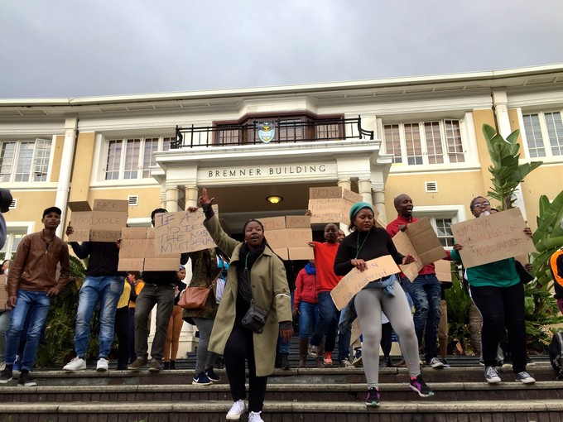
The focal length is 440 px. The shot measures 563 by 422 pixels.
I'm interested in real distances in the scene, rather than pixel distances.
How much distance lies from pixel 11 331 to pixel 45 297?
0.50 meters

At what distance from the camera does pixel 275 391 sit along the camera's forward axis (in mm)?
4367

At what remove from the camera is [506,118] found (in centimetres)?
1350

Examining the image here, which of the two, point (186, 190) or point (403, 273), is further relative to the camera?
point (186, 190)

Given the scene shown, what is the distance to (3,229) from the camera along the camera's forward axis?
3043mm

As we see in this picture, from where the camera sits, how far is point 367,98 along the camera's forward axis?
46.7ft

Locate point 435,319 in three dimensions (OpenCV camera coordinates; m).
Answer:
(1.83, 1.29, 5.22)

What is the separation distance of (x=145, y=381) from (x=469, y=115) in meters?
12.7

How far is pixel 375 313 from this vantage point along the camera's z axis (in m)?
3.89

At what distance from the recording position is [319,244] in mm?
6211

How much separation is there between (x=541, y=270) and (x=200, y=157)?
847 centimetres

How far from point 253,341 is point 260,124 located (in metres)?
10.1

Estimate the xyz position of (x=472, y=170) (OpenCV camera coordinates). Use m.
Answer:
(5.88, -1.26, 13.55)

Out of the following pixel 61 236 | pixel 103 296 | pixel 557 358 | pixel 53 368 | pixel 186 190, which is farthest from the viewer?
pixel 61 236

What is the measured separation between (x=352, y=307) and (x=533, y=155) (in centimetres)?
1147

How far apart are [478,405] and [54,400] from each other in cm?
409

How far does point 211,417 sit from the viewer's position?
12.3 feet

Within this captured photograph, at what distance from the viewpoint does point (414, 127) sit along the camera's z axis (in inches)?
570

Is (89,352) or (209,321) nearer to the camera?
(209,321)

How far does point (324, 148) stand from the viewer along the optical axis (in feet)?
37.0

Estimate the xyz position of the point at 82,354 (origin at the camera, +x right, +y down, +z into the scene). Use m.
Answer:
(-2.47, 1.78, 5.45)

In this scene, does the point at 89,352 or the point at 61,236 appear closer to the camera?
the point at 89,352

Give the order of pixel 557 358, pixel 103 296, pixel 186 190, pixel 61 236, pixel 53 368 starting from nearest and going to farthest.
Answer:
pixel 557 358 → pixel 103 296 → pixel 53 368 → pixel 186 190 → pixel 61 236
